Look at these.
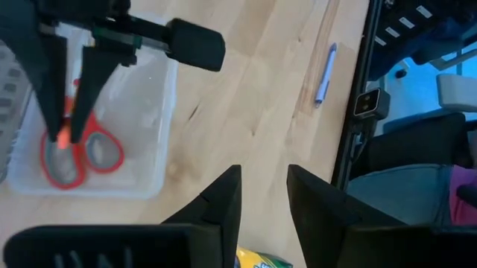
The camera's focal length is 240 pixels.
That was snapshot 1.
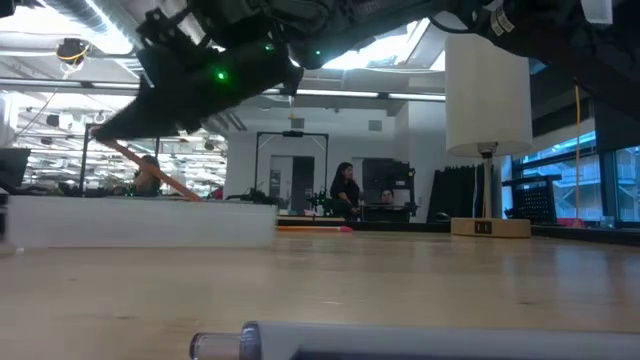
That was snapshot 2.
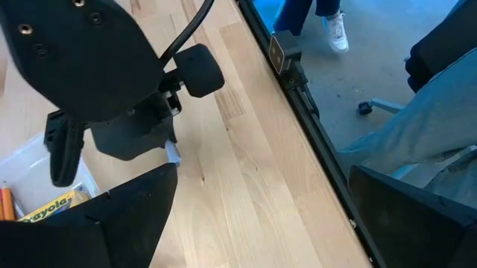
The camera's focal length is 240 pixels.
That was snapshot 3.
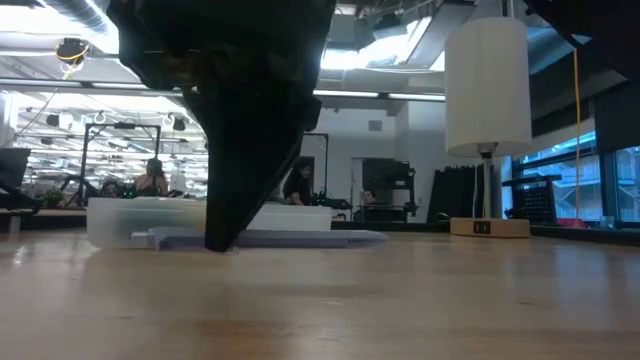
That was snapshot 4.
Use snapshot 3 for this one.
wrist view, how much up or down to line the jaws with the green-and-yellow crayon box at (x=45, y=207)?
About 11.8 cm down.

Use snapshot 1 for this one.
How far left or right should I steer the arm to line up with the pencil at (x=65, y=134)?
That's 13.4 cm left.

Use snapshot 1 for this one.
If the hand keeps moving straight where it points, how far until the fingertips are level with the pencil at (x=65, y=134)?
Roughly 6.3 cm.

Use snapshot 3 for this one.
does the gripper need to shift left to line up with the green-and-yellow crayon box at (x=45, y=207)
Yes

